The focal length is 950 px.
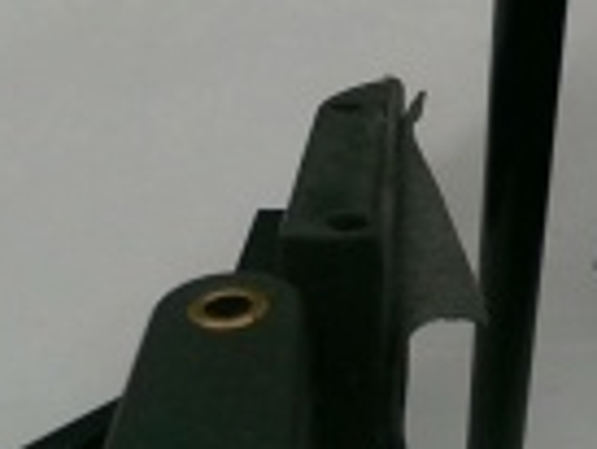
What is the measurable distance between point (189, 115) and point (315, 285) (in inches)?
6.58

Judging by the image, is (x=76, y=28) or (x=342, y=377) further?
(x=76, y=28)

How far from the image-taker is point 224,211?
213mm

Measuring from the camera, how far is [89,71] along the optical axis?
0.819 feet

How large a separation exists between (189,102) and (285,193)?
1.64 inches

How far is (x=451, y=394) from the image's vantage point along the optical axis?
7.08 inches

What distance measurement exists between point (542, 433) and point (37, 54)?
0.161 meters

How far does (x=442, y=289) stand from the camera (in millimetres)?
84

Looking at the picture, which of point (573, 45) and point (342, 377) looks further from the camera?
point (573, 45)

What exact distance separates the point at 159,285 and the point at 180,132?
1.98 inches

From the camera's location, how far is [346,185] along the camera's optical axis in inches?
3.26

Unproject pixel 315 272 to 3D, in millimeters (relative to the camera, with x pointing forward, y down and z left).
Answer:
(76, 4, -2)

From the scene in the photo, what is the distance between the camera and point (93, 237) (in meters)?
0.206

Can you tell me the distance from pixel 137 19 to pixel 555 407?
16.0 cm

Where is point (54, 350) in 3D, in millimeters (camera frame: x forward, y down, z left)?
(185, 23, 44)

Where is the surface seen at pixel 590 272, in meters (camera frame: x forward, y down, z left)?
(0.203, 0.011, -0.064)

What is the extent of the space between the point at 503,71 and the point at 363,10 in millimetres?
204

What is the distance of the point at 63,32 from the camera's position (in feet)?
0.862

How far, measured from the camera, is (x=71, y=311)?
19.1cm

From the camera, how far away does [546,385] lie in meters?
0.181
